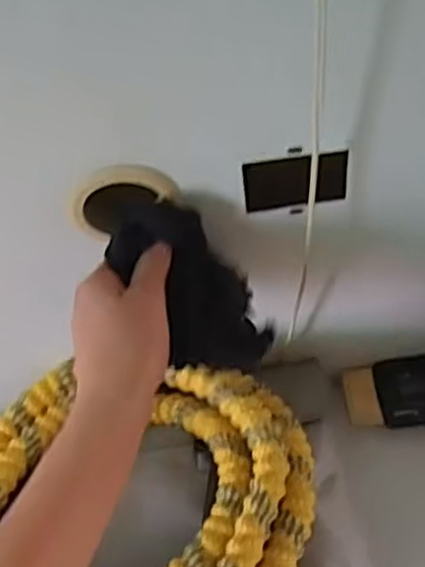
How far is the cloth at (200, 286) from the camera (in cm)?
48.7
